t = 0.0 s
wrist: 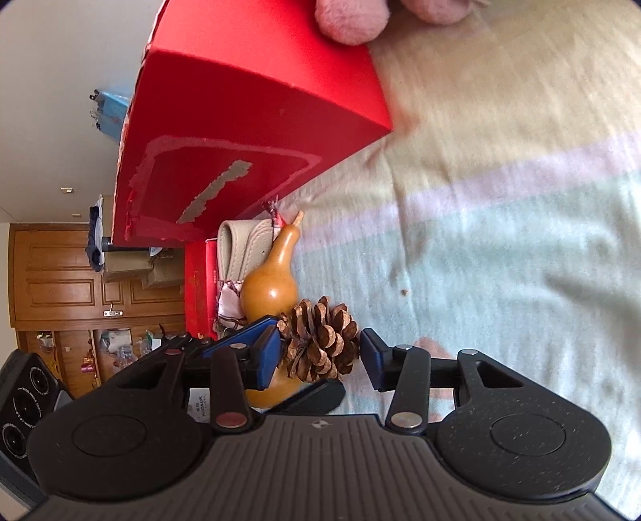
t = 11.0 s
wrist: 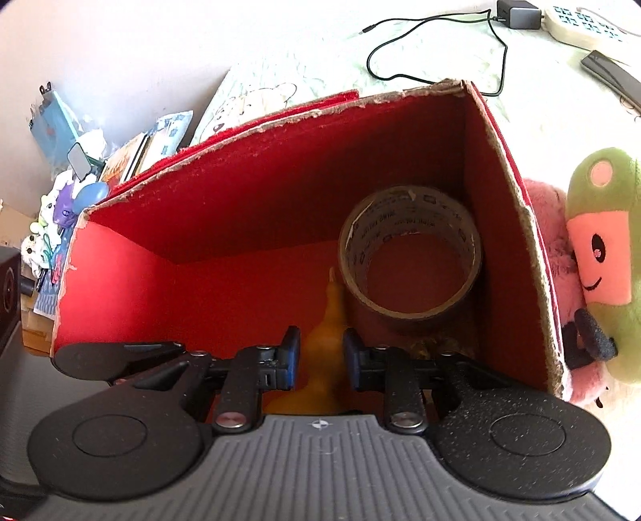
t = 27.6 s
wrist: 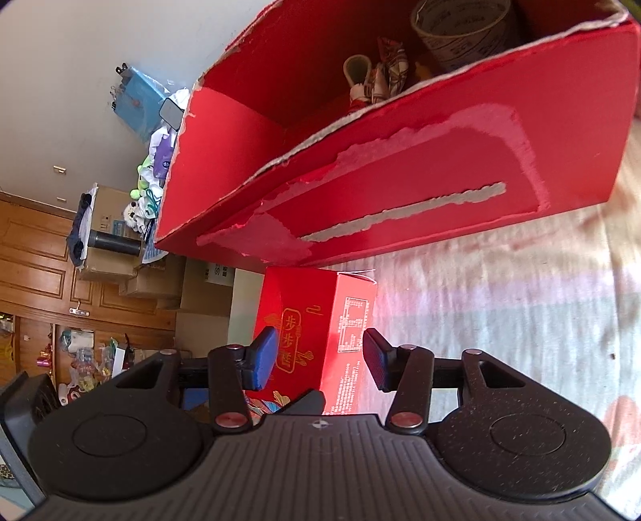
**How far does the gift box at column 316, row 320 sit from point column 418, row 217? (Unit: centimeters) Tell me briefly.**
Roughly 9.2 cm in a straight line.

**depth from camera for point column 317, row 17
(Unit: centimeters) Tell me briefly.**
Around 19.0 cm.

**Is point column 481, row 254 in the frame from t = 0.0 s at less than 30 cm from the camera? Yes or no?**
yes

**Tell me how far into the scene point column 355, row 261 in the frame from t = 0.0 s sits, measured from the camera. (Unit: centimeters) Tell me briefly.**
Its depth is about 17.2 cm.

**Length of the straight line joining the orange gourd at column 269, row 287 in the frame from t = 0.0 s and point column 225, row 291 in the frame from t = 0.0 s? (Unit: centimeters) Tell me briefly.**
That's roughly 3.5 cm.

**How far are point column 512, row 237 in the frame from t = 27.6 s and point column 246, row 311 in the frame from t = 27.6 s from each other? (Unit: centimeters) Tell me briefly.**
Approximately 27.3 cm.

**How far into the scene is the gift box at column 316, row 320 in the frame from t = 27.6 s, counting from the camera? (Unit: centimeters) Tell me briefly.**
The depth is 19.0 cm.

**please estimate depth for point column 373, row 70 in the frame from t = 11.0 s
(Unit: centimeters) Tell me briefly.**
It's roughly 31.8 cm from the lens.

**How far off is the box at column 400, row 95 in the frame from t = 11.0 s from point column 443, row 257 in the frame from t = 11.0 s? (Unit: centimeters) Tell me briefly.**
Approximately 12.5 cm.

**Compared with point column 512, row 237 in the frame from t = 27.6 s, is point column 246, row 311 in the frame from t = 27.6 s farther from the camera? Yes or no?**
yes

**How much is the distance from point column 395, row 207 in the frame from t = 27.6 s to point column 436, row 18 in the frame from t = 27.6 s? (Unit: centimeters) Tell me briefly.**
Around 18.4 cm, point to point.

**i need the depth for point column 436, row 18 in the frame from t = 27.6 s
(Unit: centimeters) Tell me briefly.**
Depth: 17.0 cm.

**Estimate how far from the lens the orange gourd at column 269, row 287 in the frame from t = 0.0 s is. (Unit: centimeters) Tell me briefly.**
18.6 cm from the camera.

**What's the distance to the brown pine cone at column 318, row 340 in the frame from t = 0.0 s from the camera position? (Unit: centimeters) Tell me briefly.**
13.0 cm from the camera.

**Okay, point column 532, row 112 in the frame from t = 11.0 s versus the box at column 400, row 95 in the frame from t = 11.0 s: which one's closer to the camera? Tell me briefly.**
The box at column 400, row 95 in the frame from t = 11.0 s, it seems.

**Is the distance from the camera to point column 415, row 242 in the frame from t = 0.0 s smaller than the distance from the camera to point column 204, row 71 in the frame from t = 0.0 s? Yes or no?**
no

